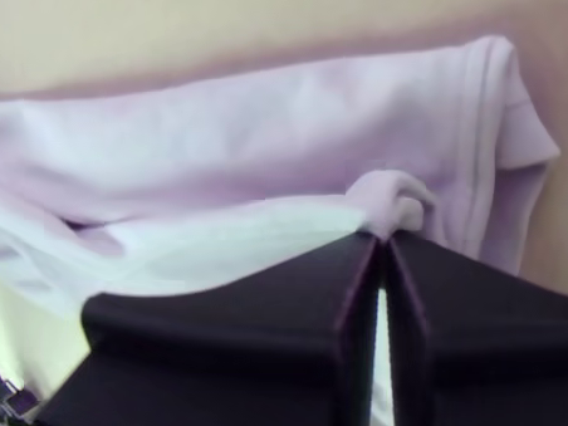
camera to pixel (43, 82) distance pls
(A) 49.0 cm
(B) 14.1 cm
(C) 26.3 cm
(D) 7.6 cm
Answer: (C) 26.3 cm
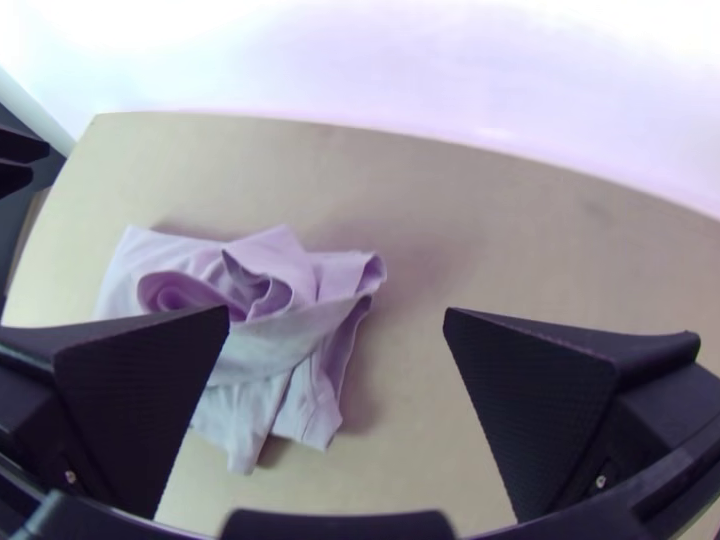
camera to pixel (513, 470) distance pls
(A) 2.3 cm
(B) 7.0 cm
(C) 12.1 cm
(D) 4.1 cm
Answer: (B) 7.0 cm
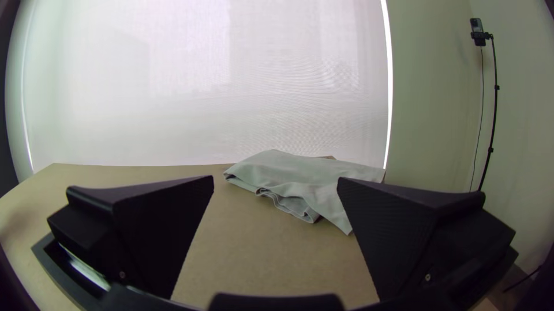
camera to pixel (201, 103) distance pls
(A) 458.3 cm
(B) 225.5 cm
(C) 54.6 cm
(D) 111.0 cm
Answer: (C) 54.6 cm
